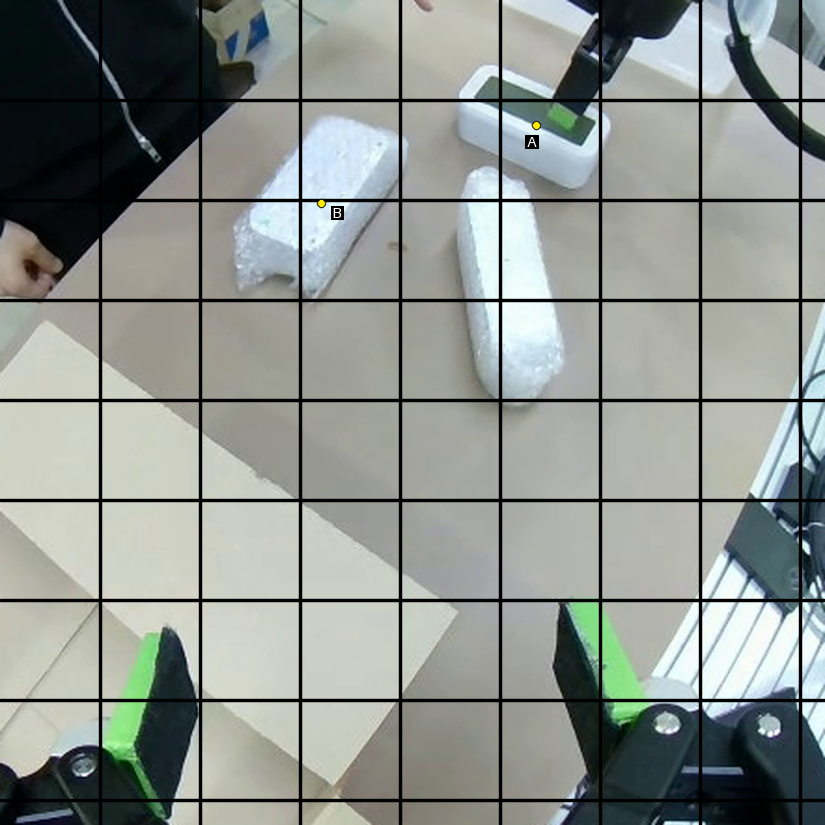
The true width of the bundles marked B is 85 mm.
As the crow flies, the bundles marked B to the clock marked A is 209 mm.
